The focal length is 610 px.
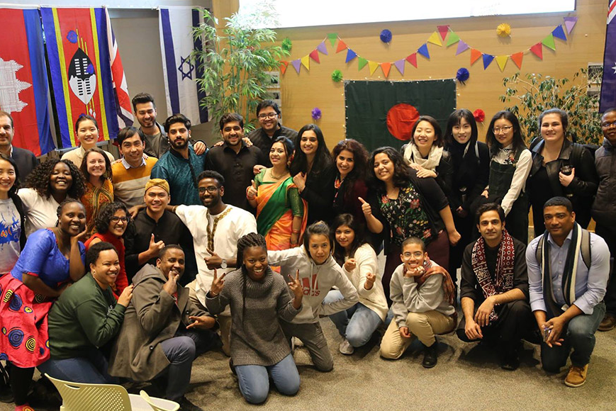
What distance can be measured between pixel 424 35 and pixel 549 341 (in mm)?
3845

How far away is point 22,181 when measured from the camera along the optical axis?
3960 mm

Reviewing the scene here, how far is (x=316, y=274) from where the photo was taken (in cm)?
391

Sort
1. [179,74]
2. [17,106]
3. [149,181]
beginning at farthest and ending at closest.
[179,74] → [17,106] → [149,181]

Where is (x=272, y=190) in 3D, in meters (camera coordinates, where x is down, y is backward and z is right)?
(-0.10, -4.16, -0.24)

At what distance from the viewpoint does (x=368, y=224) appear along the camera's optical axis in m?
4.19

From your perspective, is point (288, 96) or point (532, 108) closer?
point (532, 108)

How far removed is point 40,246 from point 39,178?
53cm

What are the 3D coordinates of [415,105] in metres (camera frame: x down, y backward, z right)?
(-1.08, -6.65, 1.16)

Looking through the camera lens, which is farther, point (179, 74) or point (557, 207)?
point (179, 74)

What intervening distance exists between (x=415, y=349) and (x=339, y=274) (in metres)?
0.76

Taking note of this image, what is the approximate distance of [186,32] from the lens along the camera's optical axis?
739 cm

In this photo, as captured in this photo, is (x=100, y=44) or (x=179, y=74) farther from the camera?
(x=179, y=74)

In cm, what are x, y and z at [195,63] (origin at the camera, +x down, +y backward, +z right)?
(-173, -749, -137)

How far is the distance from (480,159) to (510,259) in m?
0.87

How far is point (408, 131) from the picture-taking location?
6796 millimetres

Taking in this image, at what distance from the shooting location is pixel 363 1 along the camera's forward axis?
6.63 meters

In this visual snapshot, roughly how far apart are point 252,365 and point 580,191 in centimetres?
245

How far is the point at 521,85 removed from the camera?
6.10 m

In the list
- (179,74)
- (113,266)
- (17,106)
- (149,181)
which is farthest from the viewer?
(179,74)

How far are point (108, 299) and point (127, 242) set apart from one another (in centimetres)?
50

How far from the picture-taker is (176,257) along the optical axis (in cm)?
348

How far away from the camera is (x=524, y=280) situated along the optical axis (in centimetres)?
378
